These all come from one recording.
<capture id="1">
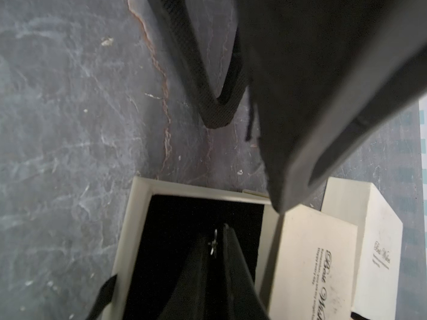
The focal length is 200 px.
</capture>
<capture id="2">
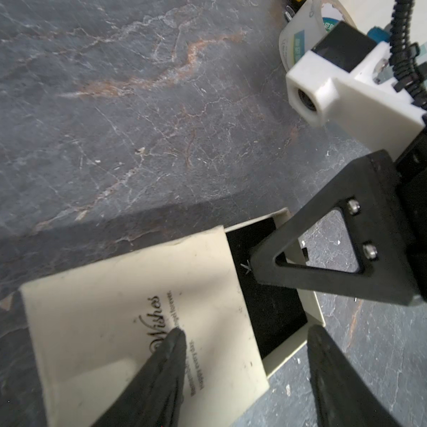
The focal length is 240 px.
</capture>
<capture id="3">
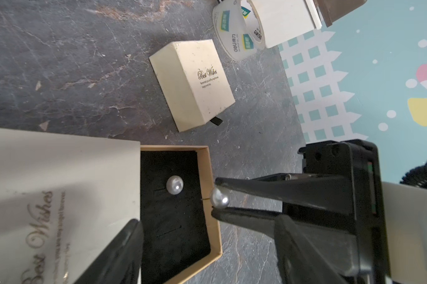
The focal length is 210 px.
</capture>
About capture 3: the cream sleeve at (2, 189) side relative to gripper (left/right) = left
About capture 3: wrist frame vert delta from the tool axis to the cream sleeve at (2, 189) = 0.9 inches up
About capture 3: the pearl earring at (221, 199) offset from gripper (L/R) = 0.3 inches to the right
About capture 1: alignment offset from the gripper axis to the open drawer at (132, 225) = 1.4 inches to the left / 0.6 inches up
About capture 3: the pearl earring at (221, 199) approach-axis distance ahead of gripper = 1.2 inches
